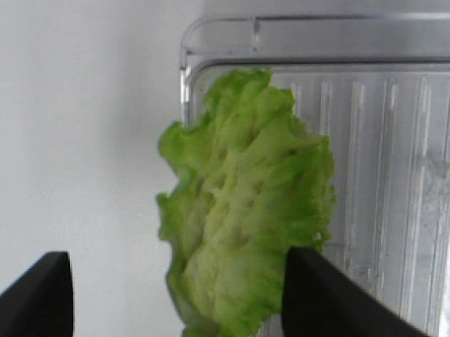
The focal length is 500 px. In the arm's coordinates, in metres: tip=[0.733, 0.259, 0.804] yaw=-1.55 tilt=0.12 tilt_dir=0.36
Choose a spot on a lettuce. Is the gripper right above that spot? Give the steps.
Lettuce: at (251, 198)
Going straight down, the gripper lands at: (175, 285)
Gap right in the picture ≈ 0.025 m
Gap up in the picture ≈ 0.002 m
Picture right, in the arm's axes = (cos(yaw), sin(yaw)) = (cos(-1.55), sin(-1.55)) = (0.021, -1.000)
Picture up, in the arm's axes = (-sin(yaw), cos(yaw)) = (1.000, 0.021)
Move = gap right × picture right + gap up × picture up = 0.025 × (0.021, -1.000) + 0.002 × (1.000, 0.021) = (0.003, -0.025) m
Target = tip + move = (0.733, 0.259) + (0.003, -0.025) = (0.736, 0.234) m
Length of the move = √(0.003² + (-0.025)²) = 0.025 m
Lined up (within 0.02 m)? 0.025 ≥ 0.02, so no
